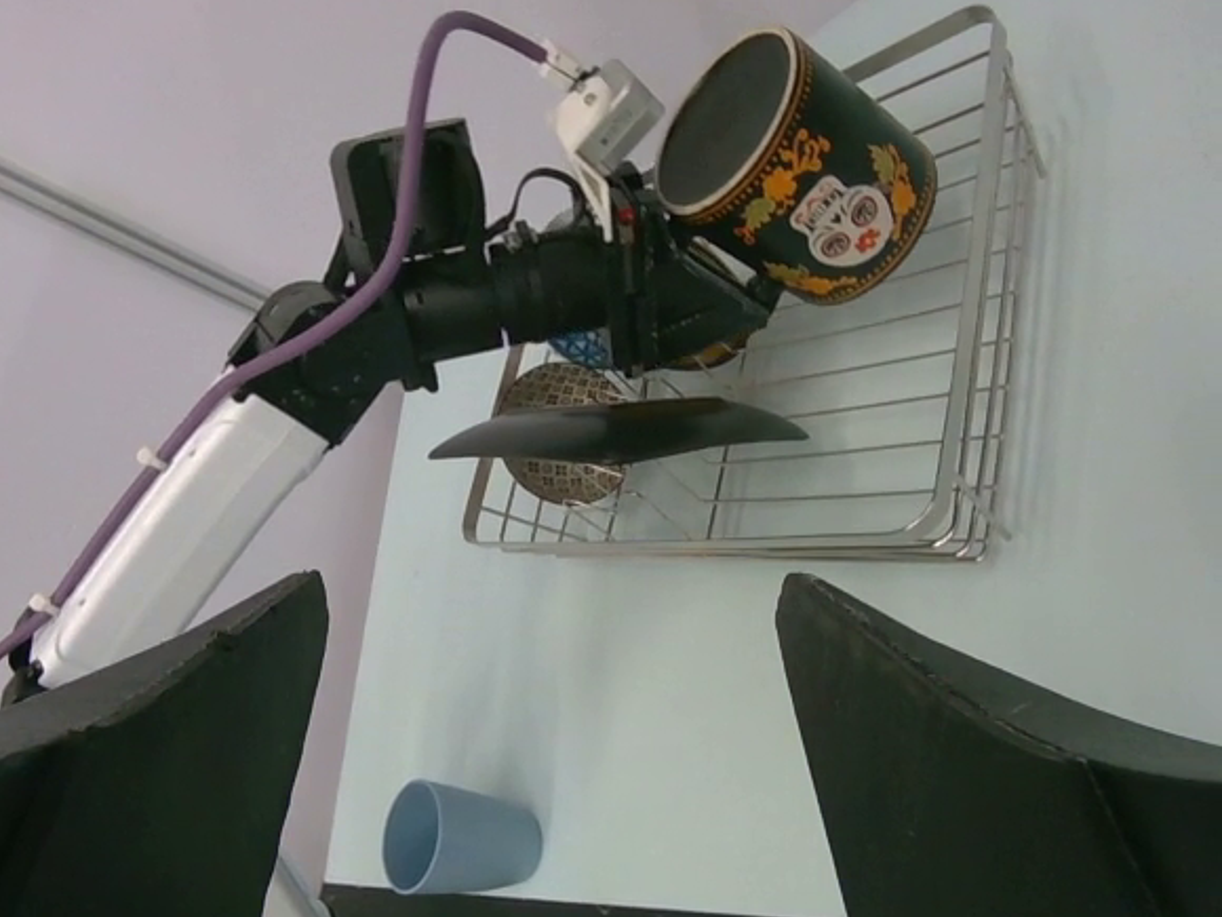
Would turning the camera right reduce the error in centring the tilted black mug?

Yes

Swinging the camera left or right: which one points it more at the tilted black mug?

Right

